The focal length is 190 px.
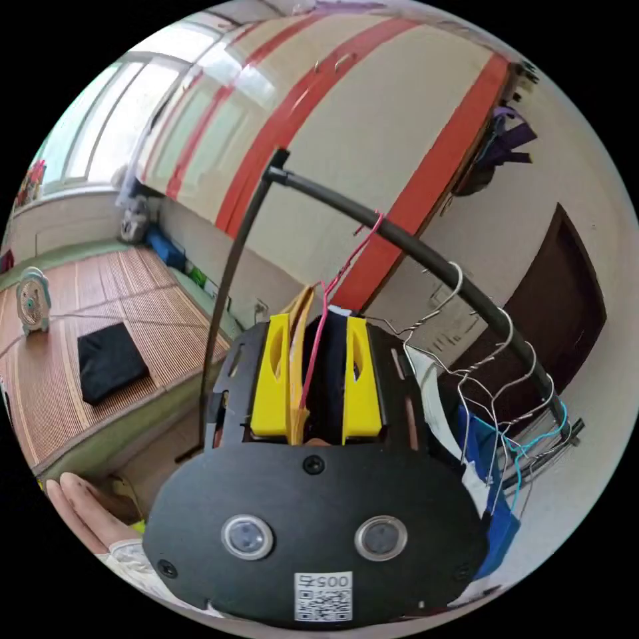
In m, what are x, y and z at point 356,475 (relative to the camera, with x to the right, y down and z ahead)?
(0.010, 0.042, 0.041)

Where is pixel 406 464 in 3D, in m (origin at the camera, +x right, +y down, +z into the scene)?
(0.025, 0.042, 0.043)

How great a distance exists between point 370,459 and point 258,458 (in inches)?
1.29

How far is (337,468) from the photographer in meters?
0.04

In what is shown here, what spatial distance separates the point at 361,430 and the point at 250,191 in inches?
31.45

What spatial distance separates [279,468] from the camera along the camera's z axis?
0.140 feet

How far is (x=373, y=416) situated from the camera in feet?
0.21

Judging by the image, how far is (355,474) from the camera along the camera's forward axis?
1.64 inches

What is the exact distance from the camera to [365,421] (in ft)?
0.20

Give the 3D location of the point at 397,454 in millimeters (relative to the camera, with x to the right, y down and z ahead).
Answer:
(23, 39, 45)

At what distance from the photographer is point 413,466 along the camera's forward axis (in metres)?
0.04

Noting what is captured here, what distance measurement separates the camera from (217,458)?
0.04 metres

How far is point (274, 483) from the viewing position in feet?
0.13

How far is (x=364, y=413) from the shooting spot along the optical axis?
6.4cm
